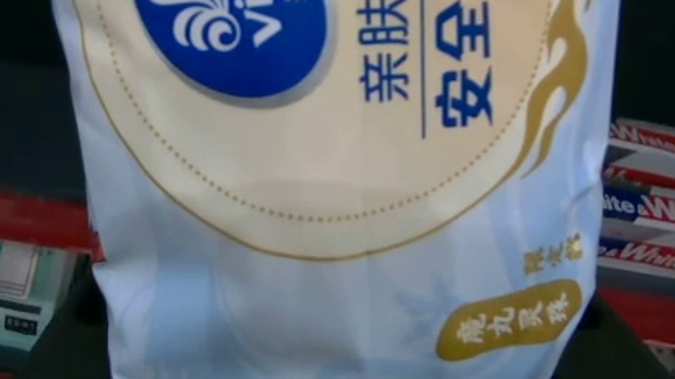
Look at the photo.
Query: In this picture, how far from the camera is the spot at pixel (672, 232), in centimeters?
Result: About 39.5 cm.
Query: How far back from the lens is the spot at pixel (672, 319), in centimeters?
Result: About 42.2 cm.
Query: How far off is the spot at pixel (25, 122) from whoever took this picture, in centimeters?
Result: About 40.4 cm.
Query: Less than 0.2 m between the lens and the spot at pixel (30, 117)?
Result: No.
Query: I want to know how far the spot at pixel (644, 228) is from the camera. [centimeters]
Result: About 39.3 cm.
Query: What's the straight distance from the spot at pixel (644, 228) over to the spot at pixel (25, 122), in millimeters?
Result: About 461 mm.
